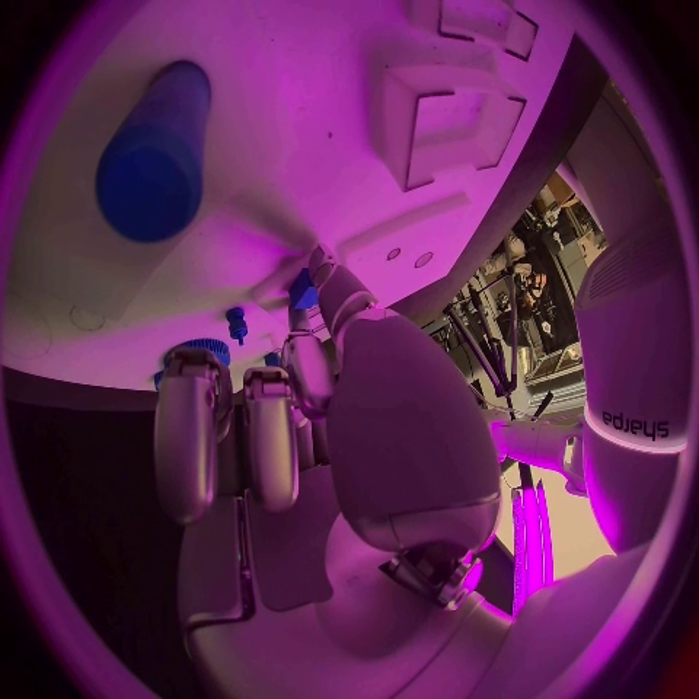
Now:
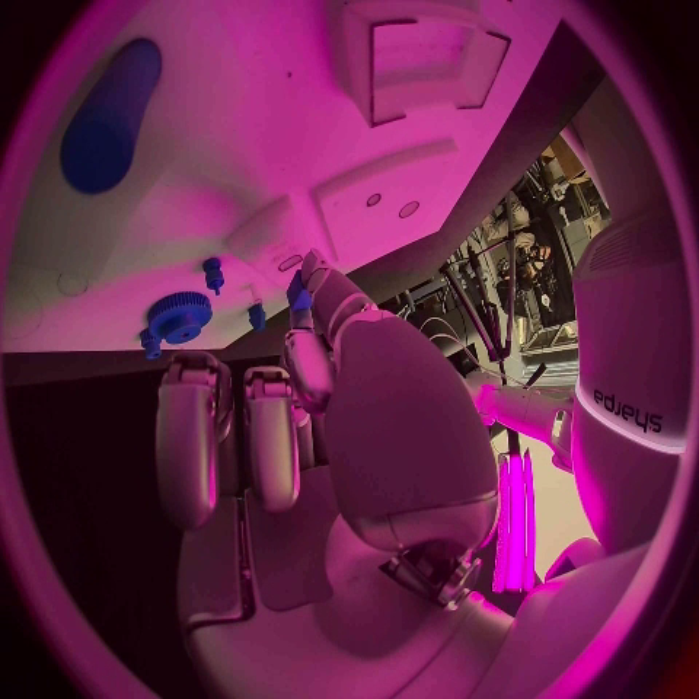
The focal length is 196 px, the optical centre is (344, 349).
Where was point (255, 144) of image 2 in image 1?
[293, 199]
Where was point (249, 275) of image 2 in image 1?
[270, 325]
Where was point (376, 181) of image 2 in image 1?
[397, 236]
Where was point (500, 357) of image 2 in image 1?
[506, 391]
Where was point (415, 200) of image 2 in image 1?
[430, 251]
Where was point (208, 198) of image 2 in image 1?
[241, 248]
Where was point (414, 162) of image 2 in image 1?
[432, 217]
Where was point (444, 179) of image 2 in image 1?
[456, 230]
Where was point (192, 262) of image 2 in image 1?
[216, 311]
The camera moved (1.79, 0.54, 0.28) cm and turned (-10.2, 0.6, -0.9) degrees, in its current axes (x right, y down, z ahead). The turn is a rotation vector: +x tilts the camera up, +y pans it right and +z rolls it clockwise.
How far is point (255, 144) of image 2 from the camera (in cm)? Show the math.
Match in image 1: (293, 199)
Lens distortion: too large to triangulate
Depth: about 6.8 cm
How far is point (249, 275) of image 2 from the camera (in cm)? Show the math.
Match in image 1: (270, 325)
Lens distortion: too large to triangulate
Depth: about 16.7 cm
